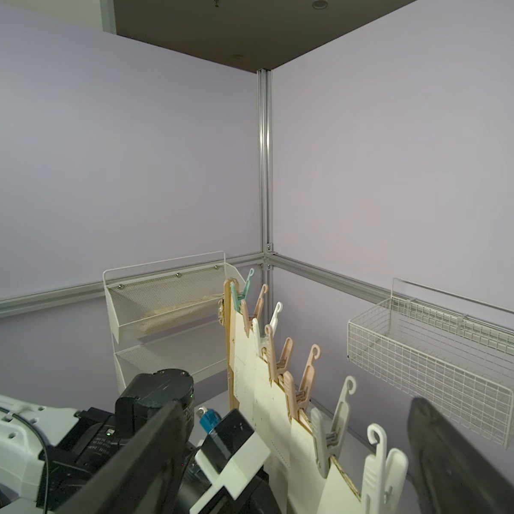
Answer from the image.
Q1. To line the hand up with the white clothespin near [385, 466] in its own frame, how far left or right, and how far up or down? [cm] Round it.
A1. Aligning the claw with the white clothespin near [385, 466] in the tool frame takes 6 cm right and 11 cm down.

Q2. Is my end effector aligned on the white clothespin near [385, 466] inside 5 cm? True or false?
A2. False.

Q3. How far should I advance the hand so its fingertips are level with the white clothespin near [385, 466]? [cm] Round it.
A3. Moving straight along its axis, the tool tip reaches the level of the white clothespin near [385, 466] after 5 cm.

